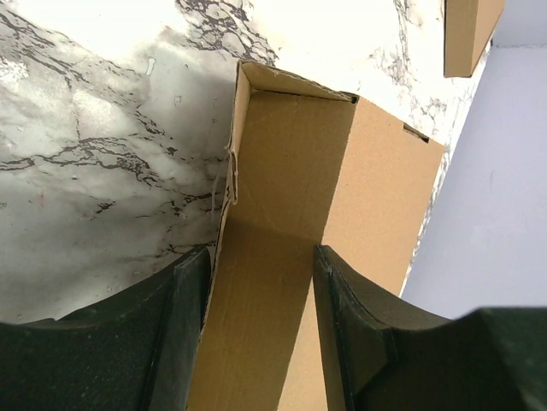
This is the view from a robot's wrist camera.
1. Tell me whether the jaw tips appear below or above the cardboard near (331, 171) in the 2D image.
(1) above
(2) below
(2) below
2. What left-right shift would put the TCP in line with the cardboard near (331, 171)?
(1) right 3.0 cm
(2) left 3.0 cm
(1) right 3.0 cm
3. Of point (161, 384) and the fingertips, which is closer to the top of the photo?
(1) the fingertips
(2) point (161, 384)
(1) the fingertips
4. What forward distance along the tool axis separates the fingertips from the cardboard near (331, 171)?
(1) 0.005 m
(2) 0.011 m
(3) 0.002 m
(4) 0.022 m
(4) 0.022 m
